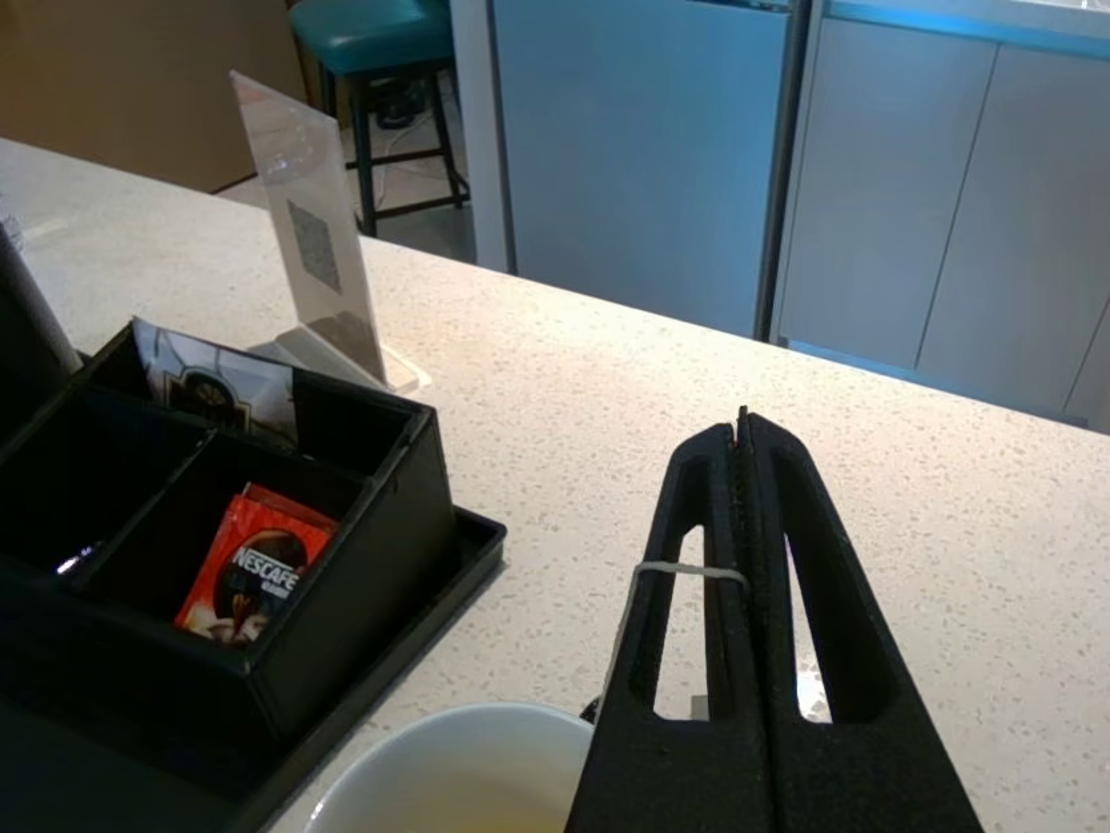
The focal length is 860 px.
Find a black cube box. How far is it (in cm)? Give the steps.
Pixel: (69, 536)
Edge pixels: (53, 686), (353, 386)
Span in pixels = √((353 − 53)² + (686 − 386)²) = 424 px
Actual span ≈ 17.1 cm
Depth = focal length × actual span ÷ span in pixels = 860 × 17.1 ÷ 424 = 34.7 cm
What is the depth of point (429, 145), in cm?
261.7
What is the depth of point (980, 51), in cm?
128.5
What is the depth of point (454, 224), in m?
2.214
